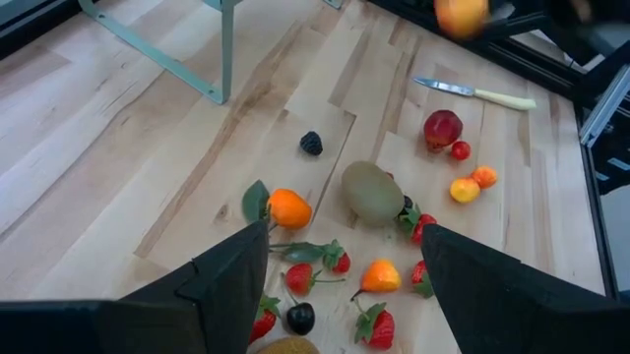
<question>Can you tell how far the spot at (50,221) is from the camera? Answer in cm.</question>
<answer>26.4cm.</answer>
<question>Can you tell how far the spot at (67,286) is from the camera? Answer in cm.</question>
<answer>24.5cm.</answer>
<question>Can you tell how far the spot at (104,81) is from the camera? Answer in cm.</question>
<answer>34.4cm.</answer>
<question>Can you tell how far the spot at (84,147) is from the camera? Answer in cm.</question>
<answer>30.2cm.</answer>
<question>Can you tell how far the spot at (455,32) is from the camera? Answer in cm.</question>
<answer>21.4cm.</answer>
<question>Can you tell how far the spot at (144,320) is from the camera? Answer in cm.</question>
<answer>4.3cm.</answer>
